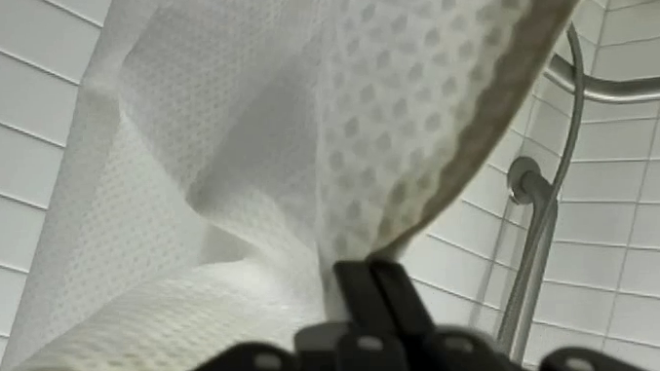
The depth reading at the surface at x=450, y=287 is 1181 millimeters.
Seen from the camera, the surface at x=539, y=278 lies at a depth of 1238 millimeters.
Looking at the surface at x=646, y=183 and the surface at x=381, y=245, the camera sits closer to the surface at x=381, y=245.
